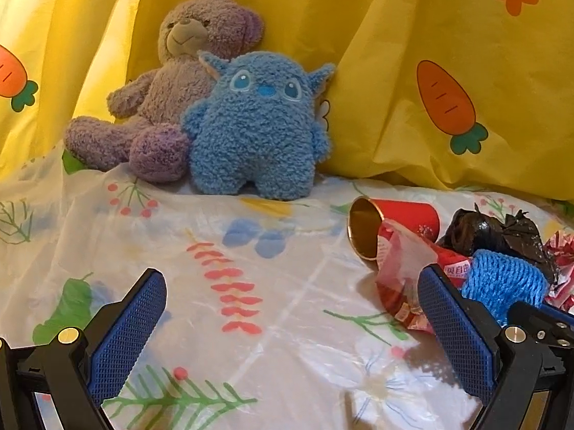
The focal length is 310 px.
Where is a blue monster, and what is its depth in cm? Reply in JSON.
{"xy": [257, 130], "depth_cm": 37.4}
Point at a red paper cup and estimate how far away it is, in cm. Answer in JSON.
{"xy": [365, 217], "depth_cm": 33.7}
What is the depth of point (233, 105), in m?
0.374
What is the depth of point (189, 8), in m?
0.457
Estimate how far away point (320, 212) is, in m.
0.367
